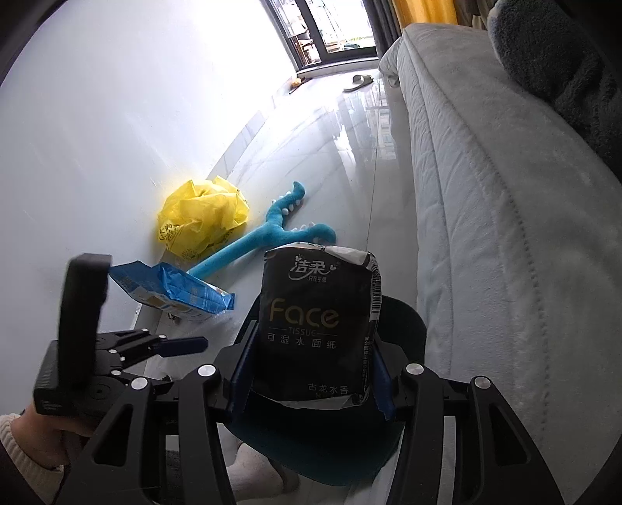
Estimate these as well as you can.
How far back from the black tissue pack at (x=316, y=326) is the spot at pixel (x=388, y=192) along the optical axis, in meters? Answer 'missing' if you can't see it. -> 0.588 m
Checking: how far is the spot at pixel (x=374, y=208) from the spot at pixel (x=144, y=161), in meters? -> 0.820 m
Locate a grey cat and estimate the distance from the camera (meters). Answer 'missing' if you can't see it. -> missing
